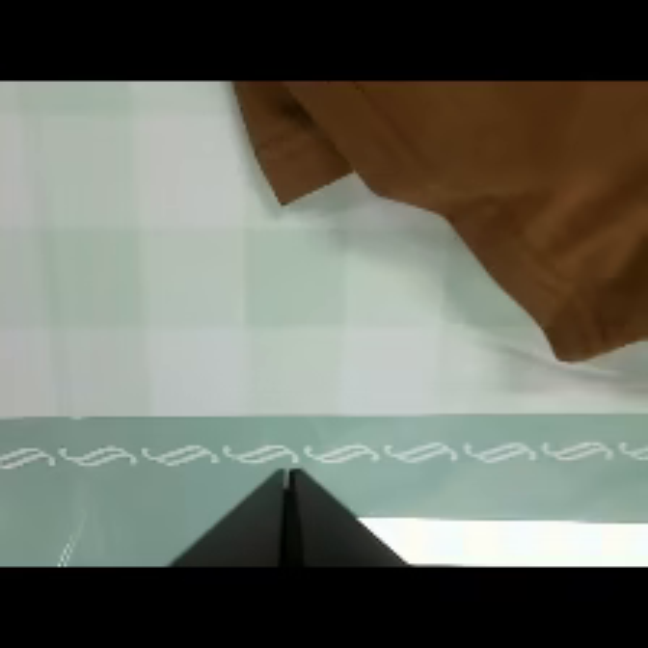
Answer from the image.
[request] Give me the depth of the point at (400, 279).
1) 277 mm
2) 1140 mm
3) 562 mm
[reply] 1
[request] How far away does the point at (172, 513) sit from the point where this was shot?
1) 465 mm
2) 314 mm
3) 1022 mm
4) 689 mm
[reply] 2
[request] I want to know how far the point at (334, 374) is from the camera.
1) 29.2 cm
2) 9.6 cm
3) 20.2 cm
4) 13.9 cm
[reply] 1
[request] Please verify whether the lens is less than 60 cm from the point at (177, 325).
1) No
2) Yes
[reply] 2
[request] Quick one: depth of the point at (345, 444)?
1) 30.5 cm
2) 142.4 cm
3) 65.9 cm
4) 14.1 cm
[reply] 1
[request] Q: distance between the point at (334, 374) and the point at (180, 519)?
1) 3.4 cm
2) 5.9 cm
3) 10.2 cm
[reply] 3
